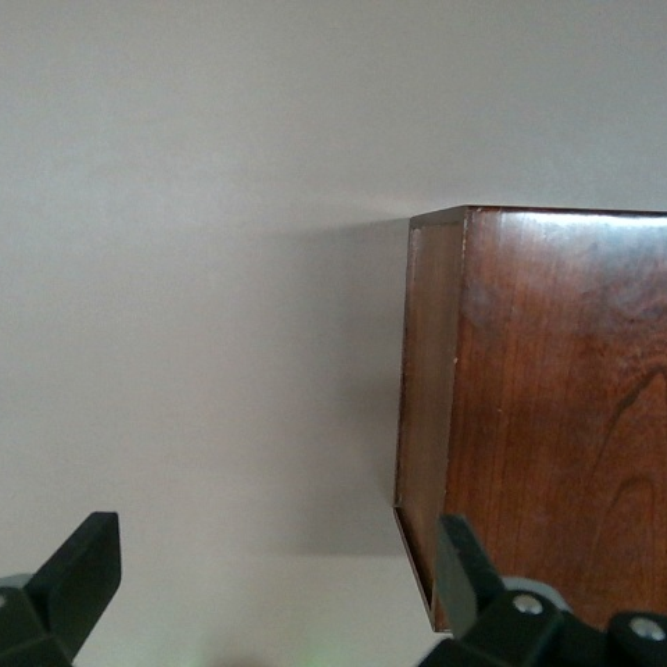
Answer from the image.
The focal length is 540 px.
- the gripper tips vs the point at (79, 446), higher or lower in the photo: Lower.
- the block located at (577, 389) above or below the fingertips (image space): Above.
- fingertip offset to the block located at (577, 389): Right 21 centimetres, then up 0 centimetres, then forward 24 centimetres.
